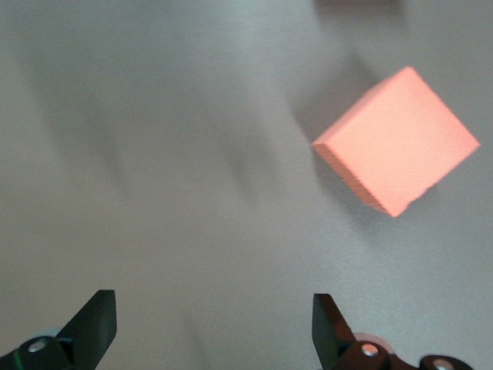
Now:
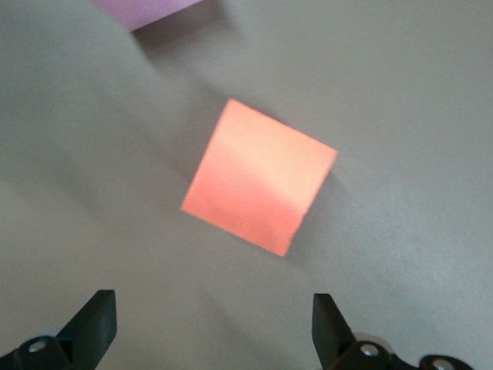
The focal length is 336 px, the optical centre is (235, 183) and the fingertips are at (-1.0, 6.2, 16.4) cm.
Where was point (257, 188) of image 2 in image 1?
[399, 150]
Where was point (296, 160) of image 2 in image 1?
[442, 139]
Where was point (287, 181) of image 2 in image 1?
[427, 154]
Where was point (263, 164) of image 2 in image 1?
[413, 132]
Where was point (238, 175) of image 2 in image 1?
[388, 133]
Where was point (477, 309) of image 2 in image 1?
out of view
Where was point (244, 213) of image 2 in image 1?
[379, 167]
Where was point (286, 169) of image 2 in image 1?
[430, 143]
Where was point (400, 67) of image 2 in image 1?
out of view
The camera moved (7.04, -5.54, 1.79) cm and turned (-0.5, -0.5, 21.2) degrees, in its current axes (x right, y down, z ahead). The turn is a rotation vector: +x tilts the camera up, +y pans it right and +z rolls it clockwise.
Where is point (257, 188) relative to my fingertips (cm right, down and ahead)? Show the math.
Match in image 1: (399, 150)
Lens distortion: small
Corrected for the turn = (399, 150) rotated by (0.5, 0.5, -21.2) degrees = (379, 89)
Disparity in x = 379 - 257 = 122 px
Pixels from centre = 379 - 235 = 144 px
Depth = (focal length * move right - pixels from centre * move ahead) / disparity = (336 * 7.04 - 144 * 1.79) / 122 = (2365.44 - 257.76) / 122 = 2107.68 / 122 = 17.3 cm
Right of the camera = (x - centre x) * depth / focal length = (257 - 235) * 17.3 / 336 = 1.1 cm
Down from the camera = (y - centre y) * depth / focal length = (188 - 183) * 17.3 / 336 = 0.3 cm
From the fingertips = (right, down, depth) - fingertips = (1.1, 0.3, 17.3) - (-1.0, 6.2, 16.4) = (2.1, -5.9, 0.9) cm
Would closing now pinch that exact spot? no
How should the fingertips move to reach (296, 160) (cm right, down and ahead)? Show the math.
Match in image 1: (442, 139)
Lens distortion: small
Corrected for the turn = (442, 139) rotated by (0.5, 0.5, -21.2) degrees = (416, 63)
Disparity in x = 416 - 296 = 120 px
Pixels from centre = 416 - 235 = 181 px
Depth = (focal length * move right - pixels from centre * move ahead) / disparity = (336 * 7.04 - 181 * 1.79) / 120 = (2365.44 - 323.99) / 120 = 2041.45 / 120 = 17.0 cm
Right of the camera = (x - centre x) * depth / focal length = (296 - 235) * 17.0 / 336 = 3.1 cm
Down from the camera = (y - centre y) * depth / focal length = (160 - 183) * 17.0 / 336 = -1.2 cm
From the fingertips = (right, down, depth) - fingertips = (3.1, -1.2, 17.0) - (-1.0, 6.2, 16.4) = (4.1, -7.4, 0.6) cm
Would closing now pinch that exact spot? no
